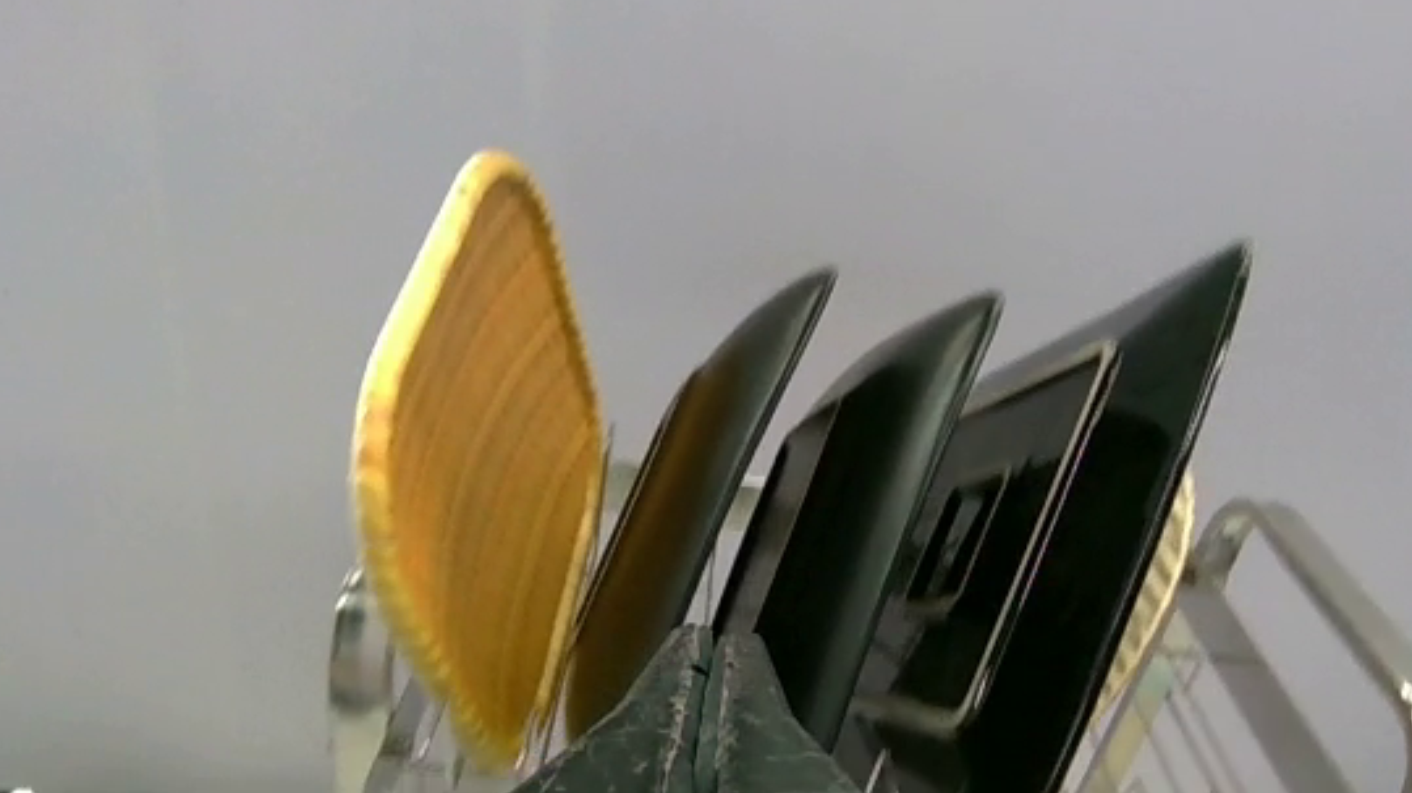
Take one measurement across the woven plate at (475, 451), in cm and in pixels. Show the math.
Actual size: about 20.8 cm
Edges: (476, 155), (476, 765)
Size in pixels = 765 - 155 = 610 px
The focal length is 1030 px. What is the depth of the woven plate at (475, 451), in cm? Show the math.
Depth = focal length * actual size / size in pixels = 1030 * 20.8 / 610 = 35.1 cm
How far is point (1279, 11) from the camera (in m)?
0.517
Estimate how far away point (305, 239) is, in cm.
54.4
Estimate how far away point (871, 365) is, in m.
0.364
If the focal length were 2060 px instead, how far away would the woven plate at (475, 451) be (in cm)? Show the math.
Depth = focal length * actual size / size in pixels = 2060 * 20.8 / 610 = 70.2 cm
